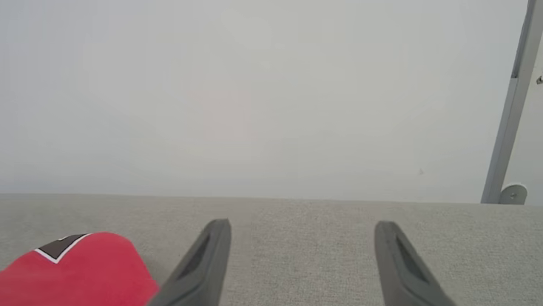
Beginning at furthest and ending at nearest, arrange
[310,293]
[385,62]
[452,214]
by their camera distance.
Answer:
[385,62], [452,214], [310,293]

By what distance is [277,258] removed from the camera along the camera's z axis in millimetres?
329

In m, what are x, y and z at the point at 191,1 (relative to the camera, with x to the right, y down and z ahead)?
(-0.103, -0.197, 0.496)

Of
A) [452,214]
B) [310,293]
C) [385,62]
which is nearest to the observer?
[310,293]

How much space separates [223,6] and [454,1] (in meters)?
0.297

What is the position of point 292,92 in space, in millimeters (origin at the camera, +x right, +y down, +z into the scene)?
(32, -86, 537)

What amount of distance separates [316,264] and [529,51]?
450 millimetres

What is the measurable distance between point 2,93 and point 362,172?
57.2cm

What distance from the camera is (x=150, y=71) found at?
21.51 inches

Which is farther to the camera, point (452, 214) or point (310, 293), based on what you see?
point (452, 214)

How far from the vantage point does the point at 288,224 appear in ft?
1.236

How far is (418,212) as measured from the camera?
1.265ft

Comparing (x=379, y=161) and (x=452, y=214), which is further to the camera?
(x=379, y=161)

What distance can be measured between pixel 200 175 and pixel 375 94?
309mm

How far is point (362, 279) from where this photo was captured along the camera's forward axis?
0.298m

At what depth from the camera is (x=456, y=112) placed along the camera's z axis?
0.518 m

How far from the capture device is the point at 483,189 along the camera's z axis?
1.860ft

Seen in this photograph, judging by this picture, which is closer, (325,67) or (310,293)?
(310,293)

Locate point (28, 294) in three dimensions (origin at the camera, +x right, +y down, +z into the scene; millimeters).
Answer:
(-156, 91, 241)

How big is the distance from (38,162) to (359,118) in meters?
0.538

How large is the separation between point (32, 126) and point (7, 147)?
72 mm

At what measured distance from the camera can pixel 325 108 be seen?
54.2 cm

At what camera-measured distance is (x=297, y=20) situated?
490mm
